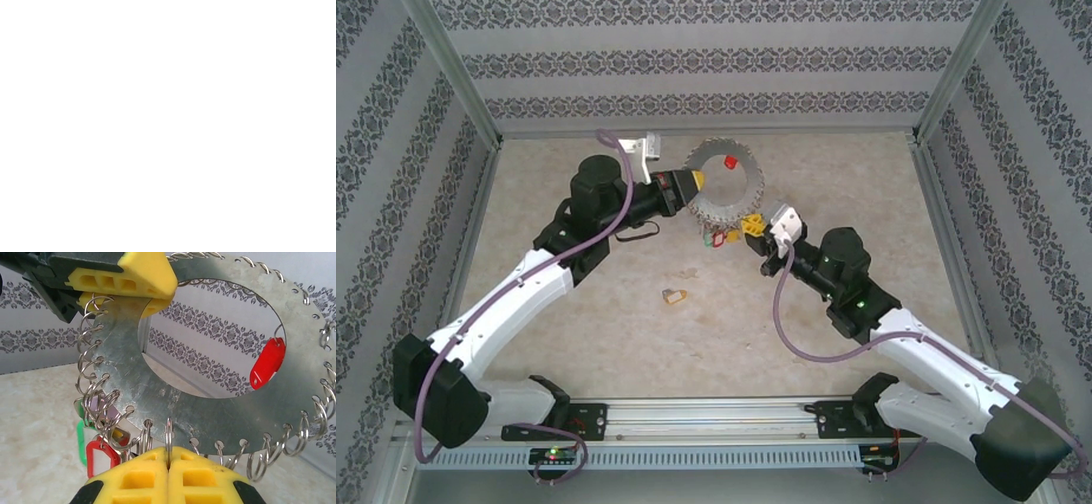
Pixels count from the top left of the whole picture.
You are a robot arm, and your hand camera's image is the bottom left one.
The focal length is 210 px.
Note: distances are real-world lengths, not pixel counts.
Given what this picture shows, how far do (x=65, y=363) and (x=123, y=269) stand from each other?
0.734 m

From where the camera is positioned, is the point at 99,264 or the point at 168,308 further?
the point at 168,308

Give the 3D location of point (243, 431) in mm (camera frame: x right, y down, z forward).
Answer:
(35, 24, 97)

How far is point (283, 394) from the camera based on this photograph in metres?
0.104

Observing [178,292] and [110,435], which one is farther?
[178,292]

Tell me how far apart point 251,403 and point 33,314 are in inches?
28.01

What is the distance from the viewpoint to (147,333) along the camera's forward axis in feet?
2.967

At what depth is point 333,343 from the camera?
0.114 meters

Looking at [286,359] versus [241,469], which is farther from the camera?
[241,469]

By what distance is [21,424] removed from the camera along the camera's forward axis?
0.441 m

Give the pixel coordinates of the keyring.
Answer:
[210,417]

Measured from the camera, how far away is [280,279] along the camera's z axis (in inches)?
5.28

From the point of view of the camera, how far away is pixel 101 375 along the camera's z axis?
0.110 metres

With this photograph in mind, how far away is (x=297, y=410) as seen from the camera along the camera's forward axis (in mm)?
100

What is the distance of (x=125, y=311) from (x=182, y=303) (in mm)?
655

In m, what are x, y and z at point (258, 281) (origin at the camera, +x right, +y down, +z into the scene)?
(0.059, -0.065, 0.134)

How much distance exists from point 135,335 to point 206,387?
0.617m

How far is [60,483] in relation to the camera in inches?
13.71
